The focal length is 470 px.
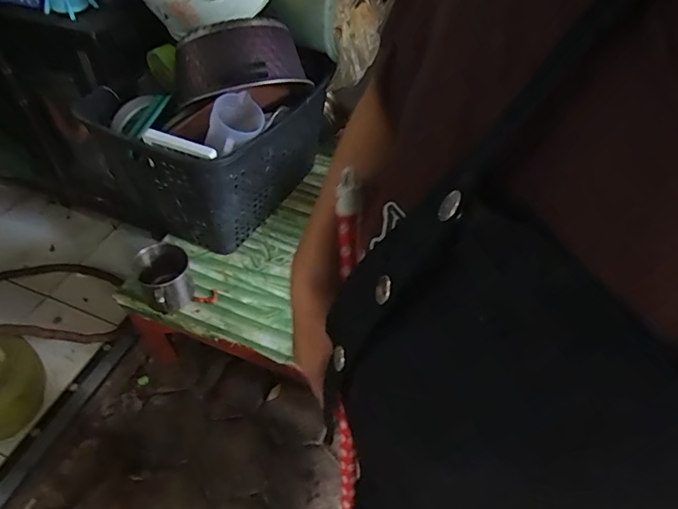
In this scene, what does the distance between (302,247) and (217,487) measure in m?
0.961

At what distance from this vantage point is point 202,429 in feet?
4.023

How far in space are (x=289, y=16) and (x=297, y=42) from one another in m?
0.066

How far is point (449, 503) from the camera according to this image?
7.54 inches

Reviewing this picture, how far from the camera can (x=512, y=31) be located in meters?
0.251

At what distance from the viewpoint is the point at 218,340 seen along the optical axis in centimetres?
106.5

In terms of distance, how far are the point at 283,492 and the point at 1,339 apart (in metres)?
0.734

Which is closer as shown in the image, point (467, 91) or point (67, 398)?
point (467, 91)

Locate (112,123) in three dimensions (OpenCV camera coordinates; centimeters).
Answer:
(-49.0, -28.2, 100.4)

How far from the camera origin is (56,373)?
4.121 ft

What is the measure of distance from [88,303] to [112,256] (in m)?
0.185

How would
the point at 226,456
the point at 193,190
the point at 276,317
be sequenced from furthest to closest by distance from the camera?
the point at 226,456
the point at 276,317
the point at 193,190

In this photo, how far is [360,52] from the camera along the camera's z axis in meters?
1.124

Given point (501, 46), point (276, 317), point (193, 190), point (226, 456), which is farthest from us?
point (226, 456)

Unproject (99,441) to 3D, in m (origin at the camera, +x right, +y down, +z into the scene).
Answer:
(-0.605, 0.470, 1.173)

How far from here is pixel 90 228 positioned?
158.8cm

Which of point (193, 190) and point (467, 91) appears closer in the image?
point (467, 91)

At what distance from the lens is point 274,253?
3.966ft

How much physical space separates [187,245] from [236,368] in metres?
0.363

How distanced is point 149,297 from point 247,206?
304mm

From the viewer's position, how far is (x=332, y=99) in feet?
4.341

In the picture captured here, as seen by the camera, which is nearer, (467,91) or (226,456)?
(467,91)

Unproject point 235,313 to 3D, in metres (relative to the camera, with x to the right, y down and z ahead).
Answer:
(-0.240, 0.136, 1.086)
